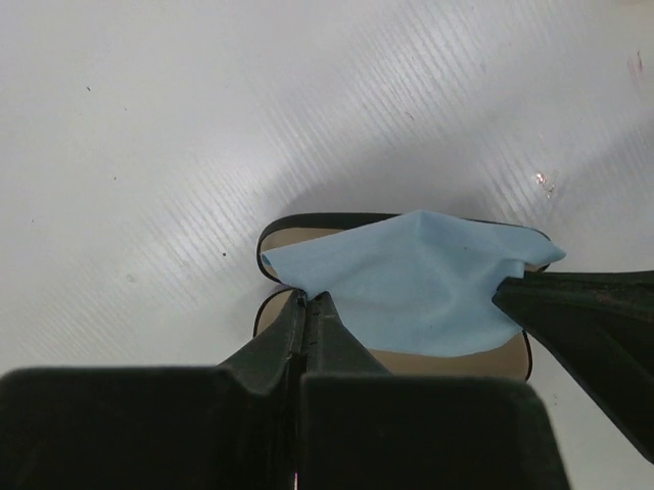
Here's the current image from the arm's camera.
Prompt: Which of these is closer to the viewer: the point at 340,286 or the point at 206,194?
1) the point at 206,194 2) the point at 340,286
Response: 2

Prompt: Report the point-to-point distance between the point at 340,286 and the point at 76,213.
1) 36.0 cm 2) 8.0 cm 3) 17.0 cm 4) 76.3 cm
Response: 3

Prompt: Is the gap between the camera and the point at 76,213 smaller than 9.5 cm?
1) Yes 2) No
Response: 2

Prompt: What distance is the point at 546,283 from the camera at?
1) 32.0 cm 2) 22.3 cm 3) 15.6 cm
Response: 3

